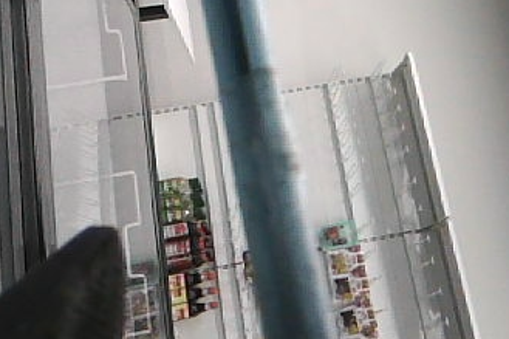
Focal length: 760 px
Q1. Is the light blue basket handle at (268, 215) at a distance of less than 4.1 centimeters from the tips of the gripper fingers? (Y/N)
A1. Y

